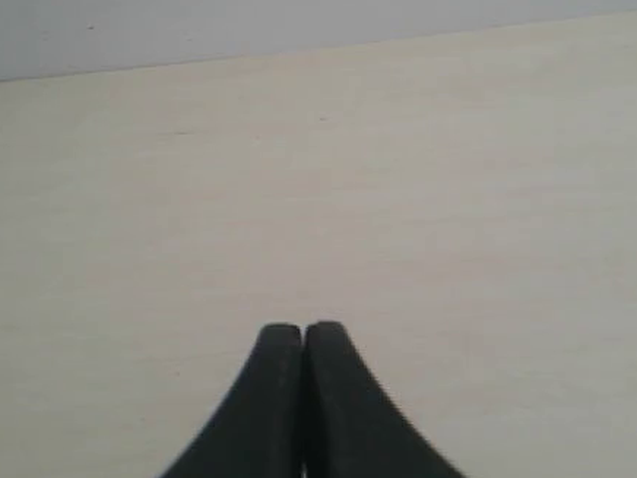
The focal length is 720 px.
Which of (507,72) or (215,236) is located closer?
(215,236)

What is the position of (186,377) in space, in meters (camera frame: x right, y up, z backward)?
(-0.064, -0.067, -0.357)

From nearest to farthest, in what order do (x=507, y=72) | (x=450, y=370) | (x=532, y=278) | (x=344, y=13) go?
(x=450, y=370) < (x=532, y=278) < (x=507, y=72) < (x=344, y=13)

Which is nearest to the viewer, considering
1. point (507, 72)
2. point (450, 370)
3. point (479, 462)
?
point (479, 462)

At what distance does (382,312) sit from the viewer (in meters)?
0.385

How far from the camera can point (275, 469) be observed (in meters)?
0.077

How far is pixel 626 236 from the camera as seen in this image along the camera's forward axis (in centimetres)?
42.5

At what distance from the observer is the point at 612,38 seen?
2.114ft

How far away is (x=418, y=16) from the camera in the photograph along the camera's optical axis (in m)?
0.654

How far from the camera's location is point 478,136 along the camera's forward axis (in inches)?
20.50

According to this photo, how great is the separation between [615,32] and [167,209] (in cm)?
44.5

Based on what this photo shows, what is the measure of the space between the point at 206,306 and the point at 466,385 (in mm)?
142

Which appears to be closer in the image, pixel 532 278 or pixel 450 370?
pixel 450 370

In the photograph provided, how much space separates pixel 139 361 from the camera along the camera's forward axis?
1.203 feet

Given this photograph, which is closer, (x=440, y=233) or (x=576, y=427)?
(x=576, y=427)

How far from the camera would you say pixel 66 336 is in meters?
0.383

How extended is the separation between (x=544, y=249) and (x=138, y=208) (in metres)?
0.255

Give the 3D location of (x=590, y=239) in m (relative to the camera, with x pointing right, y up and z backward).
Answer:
(0.157, 0.001, -0.424)

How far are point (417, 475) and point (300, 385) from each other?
0.96 inches

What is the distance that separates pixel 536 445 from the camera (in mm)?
318

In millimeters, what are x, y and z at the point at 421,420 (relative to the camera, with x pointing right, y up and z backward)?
(45, -80, -331)

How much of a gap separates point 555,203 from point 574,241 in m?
0.038

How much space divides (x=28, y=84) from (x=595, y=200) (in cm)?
48.5
